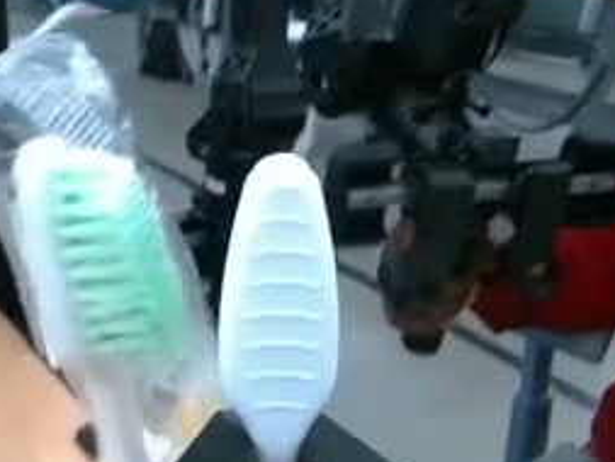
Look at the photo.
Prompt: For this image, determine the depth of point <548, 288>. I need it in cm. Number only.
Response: 51

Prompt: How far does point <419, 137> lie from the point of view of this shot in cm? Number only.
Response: 50

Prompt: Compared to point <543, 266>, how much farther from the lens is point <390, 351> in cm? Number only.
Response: 175

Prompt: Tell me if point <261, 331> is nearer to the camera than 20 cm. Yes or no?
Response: Yes.

